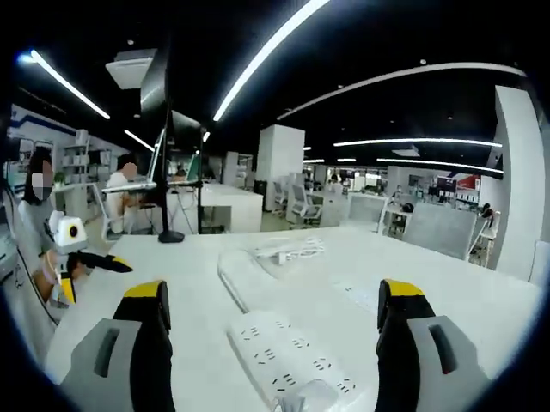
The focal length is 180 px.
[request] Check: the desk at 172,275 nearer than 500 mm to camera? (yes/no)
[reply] yes
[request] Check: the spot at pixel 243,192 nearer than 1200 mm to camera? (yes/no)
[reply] no
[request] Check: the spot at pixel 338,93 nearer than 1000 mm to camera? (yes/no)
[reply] no
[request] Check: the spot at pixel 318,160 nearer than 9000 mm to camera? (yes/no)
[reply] yes
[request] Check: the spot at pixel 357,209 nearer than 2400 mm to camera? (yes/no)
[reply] yes
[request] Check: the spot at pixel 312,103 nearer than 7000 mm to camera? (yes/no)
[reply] yes
